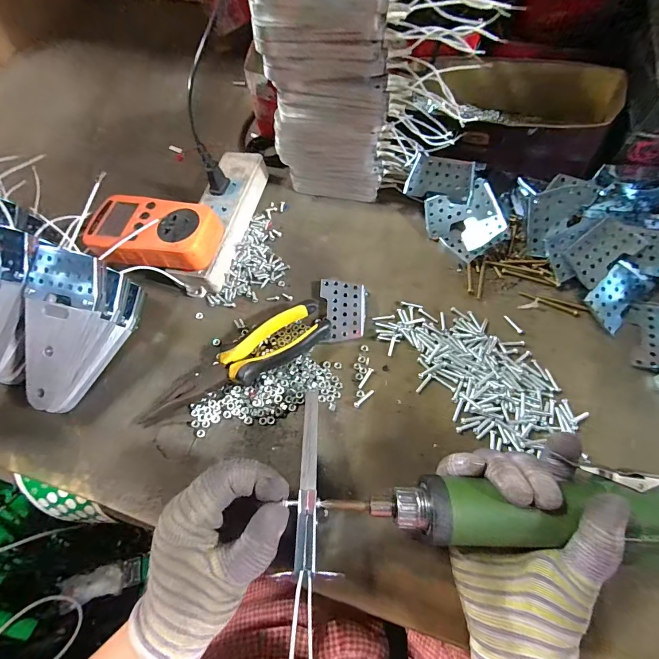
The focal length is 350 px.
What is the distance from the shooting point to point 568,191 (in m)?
0.350

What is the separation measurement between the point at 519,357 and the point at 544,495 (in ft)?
0.502

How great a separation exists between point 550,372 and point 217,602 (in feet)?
1.110

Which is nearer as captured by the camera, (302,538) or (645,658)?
(302,538)

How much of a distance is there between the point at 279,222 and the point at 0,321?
284 mm

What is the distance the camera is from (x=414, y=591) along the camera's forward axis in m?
0.260

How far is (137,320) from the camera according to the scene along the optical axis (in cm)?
35.3

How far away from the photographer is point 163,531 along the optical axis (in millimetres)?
215

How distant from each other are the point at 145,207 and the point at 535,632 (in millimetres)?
455

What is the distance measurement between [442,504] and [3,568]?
914mm

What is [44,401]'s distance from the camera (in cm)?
30.1

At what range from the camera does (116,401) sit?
0.336 meters

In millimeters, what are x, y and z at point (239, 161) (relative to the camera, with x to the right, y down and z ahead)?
(-108, -201, 413)

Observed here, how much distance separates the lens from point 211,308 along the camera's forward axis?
0.370 meters

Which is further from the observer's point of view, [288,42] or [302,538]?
[288,42]

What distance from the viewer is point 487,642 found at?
21.8cm

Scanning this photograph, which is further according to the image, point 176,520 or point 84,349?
point 84,349

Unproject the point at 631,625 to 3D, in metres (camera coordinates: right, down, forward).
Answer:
(0.228, 0.223, 0.261)

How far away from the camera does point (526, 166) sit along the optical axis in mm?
399

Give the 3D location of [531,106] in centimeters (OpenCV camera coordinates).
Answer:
(25.3, -27.9, 43.3)

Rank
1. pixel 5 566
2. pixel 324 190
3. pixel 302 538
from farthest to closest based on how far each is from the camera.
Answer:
pixel 5 566
pixel 324 190
pixel 302 538

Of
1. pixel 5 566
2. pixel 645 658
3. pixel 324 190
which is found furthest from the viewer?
pixel 5 566

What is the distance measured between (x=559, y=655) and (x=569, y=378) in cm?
22.0
